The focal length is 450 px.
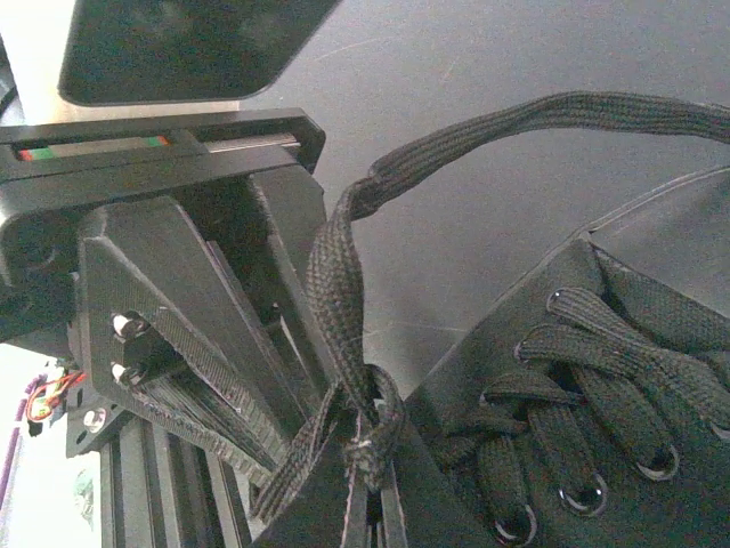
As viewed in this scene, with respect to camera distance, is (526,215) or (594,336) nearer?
(594,336)

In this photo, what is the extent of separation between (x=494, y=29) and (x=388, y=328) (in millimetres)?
187

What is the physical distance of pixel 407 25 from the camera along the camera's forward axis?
312 millimetres

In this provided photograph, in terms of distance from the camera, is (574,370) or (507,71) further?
(507,71)

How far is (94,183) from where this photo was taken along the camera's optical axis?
3.44 inches

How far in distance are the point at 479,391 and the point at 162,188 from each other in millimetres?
99

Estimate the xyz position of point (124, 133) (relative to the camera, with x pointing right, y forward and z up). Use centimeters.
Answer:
(-5.3, 9.9, 3.2)

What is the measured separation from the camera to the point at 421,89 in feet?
0.885

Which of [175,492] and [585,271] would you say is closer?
[585,271]

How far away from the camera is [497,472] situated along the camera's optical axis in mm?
101

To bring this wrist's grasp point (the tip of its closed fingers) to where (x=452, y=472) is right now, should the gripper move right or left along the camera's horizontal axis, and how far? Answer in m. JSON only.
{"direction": "right", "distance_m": 0.019}

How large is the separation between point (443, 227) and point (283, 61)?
5.19 inches

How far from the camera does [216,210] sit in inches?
4.27

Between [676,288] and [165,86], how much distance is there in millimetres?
129

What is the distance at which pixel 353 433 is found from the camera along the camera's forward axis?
8.1 centimetres

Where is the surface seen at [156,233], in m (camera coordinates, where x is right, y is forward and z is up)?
(-0.041, 0.089, 0.008)

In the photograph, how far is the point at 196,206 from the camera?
10.3 centimetres

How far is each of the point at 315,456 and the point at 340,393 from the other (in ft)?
0.052

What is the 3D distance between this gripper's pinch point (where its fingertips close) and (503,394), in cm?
3.7

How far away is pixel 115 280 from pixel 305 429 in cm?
4.9

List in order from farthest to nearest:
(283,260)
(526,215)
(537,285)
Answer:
(526,215)
(537,285)
(283,260)

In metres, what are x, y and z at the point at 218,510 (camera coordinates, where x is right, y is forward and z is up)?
(-0.068, 0.212, -0.113)

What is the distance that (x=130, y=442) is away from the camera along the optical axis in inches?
10.59

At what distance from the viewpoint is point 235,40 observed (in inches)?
3.25

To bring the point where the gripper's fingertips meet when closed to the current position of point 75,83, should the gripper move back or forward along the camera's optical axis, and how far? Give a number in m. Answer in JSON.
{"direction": "back", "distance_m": 0.017}

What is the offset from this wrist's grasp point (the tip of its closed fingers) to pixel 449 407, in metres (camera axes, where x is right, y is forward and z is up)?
(0.024, 0.038, -0.006)

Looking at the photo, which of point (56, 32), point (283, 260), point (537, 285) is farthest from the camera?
point (537, 285)
